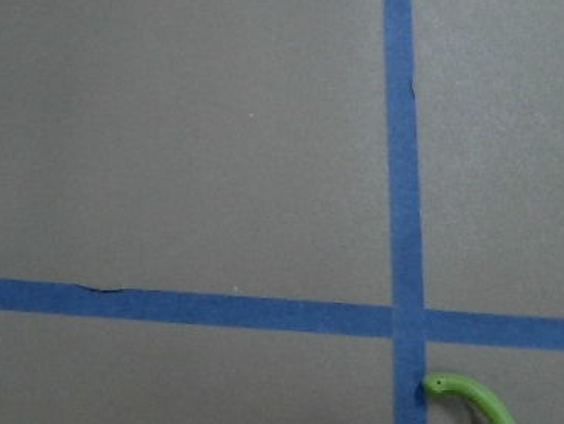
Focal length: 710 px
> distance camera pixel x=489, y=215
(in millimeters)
~236 mm.
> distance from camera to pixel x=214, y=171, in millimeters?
~233 mm.
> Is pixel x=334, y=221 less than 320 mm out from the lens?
Yes.
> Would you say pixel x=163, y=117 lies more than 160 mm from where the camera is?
Yes.
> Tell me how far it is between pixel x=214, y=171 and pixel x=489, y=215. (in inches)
~3.5 in.
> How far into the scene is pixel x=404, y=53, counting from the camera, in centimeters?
~25.3 cm.
